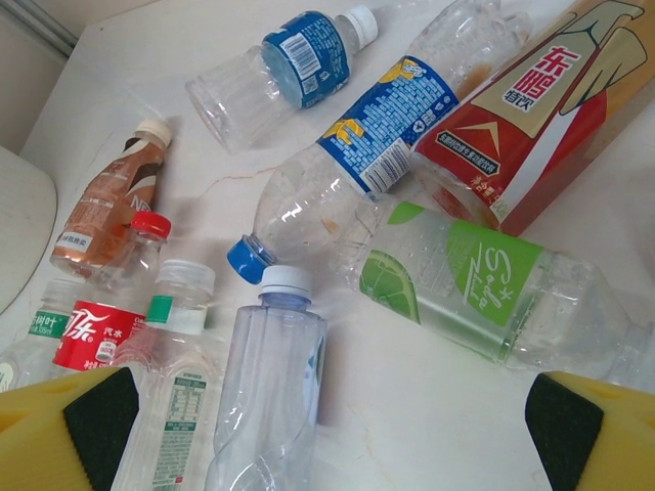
To centre the brown bottle @ column 94, row 235 in the frame, would a left or right pan of the camera help?

left

Which of the gripper's sides, left or right, faces the brown bottle @ column 94, row 235 from the wrist camera's view?

left

